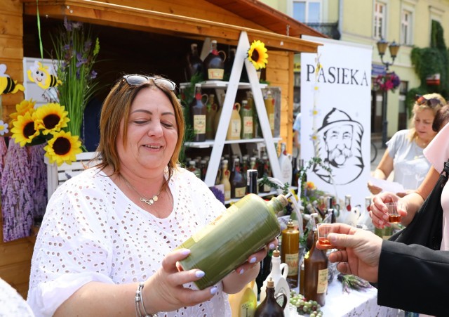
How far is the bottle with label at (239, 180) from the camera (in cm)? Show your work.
Endpoints: (238, 158), (238, 198)
Real span ≈ 35.9 cm
Apparent span = 198 - 158 = 40 px
Focal length ≈ 420 px
Depth = focal length · real span / apparent span = 420 · 35.9 / 40 = 376.9 cm
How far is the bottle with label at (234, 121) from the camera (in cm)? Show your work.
Endpoints: (236, 103), (233, 140)
Real span ≈ 33.3 cm
Apparent span = √((236 - 233)² + (140 - 103)²) = 37 px
Depth = focal length · real span / apparent span = 420 · 33.3 / 37 = 378.0 cm
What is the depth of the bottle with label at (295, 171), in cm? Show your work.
Endpoints: (296, 157), (294, 186)
Real span ≈ 30.0 cm
Apparent span = √((296 - 294)² + (186 - 157)²) = 29 px
Depth = focal length · real span / apparent span = 420 · 30.0 / 29 = 434.5 cm
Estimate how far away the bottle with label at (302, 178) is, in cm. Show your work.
Endpoints: (302, 159), (298, 198)
Real span ≈ 33.8 cm
Apparent span = √((302 - 298)² + (198 - 159)²) = 39 px
Depth = focal length · real span / apparent span = 420 · 33.8 / 39 = 364.0 cm
